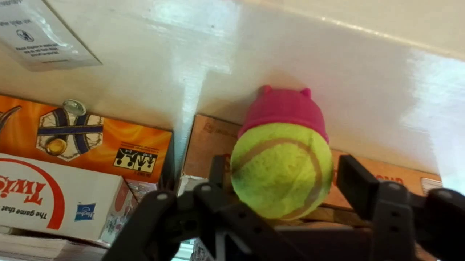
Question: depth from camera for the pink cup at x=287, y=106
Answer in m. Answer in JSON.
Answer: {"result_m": 0.167}

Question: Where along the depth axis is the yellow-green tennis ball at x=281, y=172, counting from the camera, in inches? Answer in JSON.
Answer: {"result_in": 6.0}

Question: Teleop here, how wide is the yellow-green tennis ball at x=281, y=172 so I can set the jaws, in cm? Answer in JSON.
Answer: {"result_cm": 6.1}

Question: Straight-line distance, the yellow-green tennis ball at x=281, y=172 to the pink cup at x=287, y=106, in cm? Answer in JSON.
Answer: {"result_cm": 4.2}

